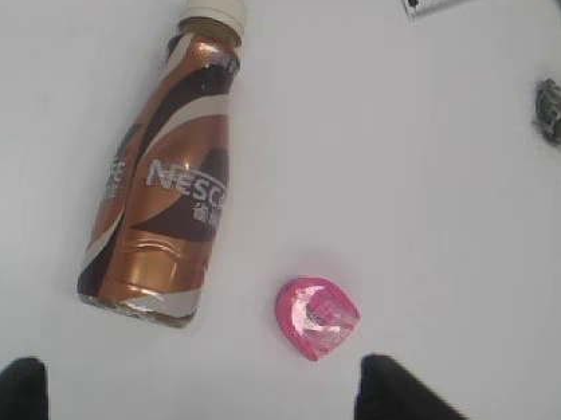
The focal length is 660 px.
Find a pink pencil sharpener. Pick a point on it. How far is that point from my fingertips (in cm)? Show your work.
Where the fingertips would meet: pixel (204, 403), depth ≈ 12.0 cm
Pink pencil sharpener: pixel (318, 317), depth ≈ 34.1 cm
Forward = object depth − fingertip depth = 34.1 − 12.0 = 22.1 cm
Right of the fingertips ≈ 6.3 cm
Down from the fingertips ≈ 1.3 cm
Total distance = √(forward² + right² + down²) = √(22.1² + 6.3² + 1.3²) = 23.0 cm
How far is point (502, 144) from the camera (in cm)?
37.9
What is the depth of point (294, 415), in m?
0.350
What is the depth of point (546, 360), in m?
0.374
